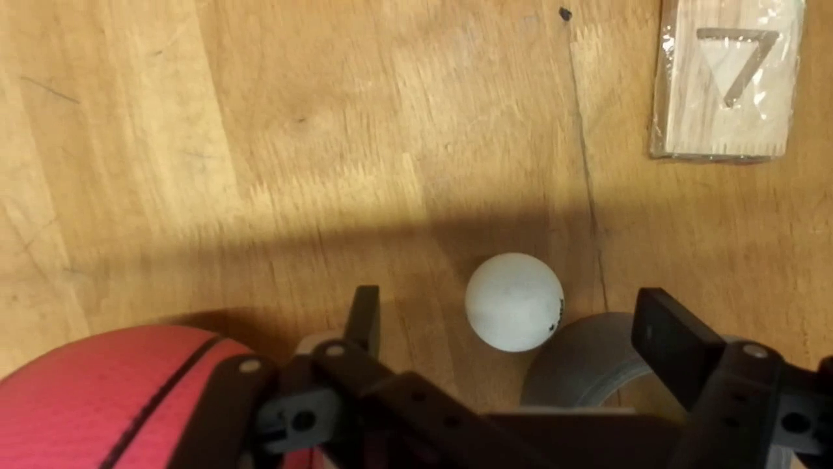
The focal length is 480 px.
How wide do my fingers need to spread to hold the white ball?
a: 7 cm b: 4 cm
b

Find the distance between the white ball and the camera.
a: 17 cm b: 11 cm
a

